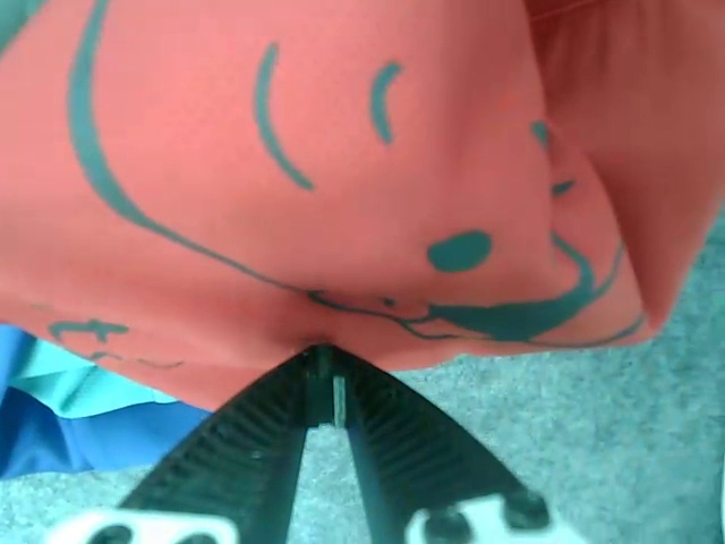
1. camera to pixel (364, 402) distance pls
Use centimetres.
10.8cm
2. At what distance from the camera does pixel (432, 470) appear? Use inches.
3.5in
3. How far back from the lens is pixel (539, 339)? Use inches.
4.2in
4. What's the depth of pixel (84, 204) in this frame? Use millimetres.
71mm
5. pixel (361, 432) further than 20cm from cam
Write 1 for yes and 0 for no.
0
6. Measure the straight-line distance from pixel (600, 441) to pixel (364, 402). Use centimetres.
12.9cm
